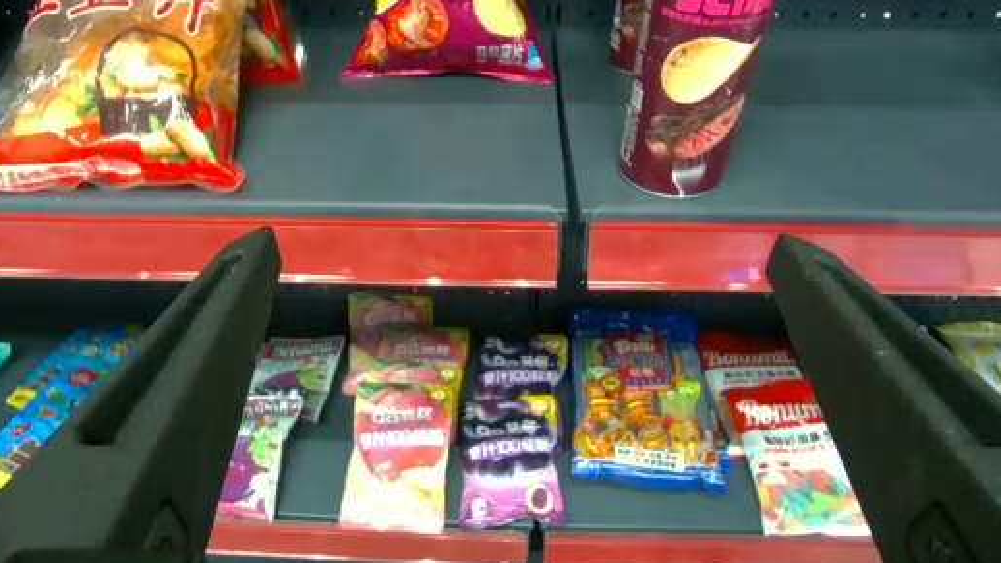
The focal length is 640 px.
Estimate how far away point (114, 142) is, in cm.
39.6
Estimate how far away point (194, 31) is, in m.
0.410
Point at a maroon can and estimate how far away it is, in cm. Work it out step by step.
Location: (704, 49)
Endpoints: (640, 44), (753, 64)
Size in pixels = sqrt((753 - 640)^2 + (64 - 44)^2) = 115 px
Real size: about 6.0 cm
Depth = focal length * real size / size in pixels = 640 * 6.0 / 115 = 33.4 cm
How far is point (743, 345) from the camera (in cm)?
80.2
